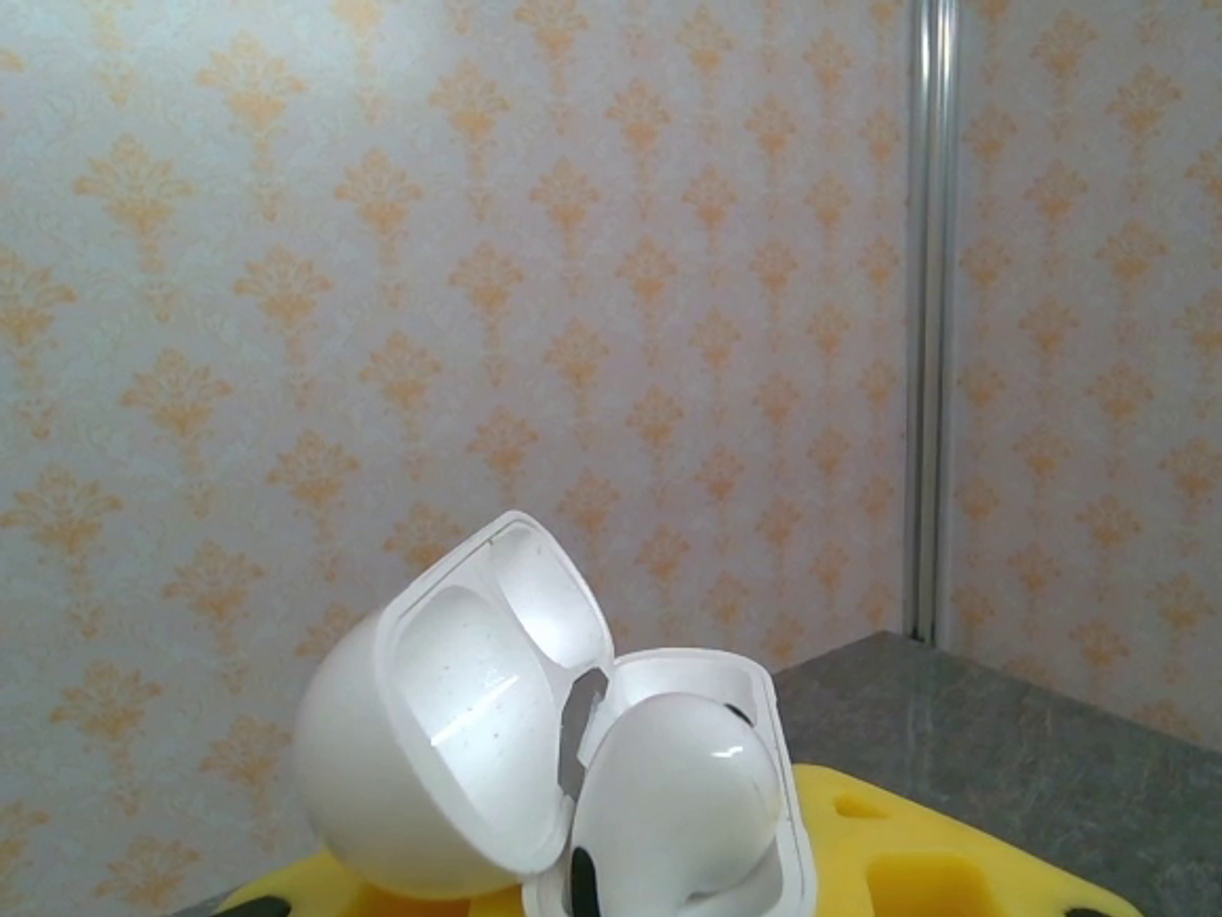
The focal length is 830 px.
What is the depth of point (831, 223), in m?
0.80
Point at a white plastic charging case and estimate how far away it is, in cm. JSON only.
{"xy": [428, 730], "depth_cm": 5.8}
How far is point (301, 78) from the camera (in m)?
0.52
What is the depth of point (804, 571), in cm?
86.4
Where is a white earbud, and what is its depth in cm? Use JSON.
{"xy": [680, 798], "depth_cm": 6.4}
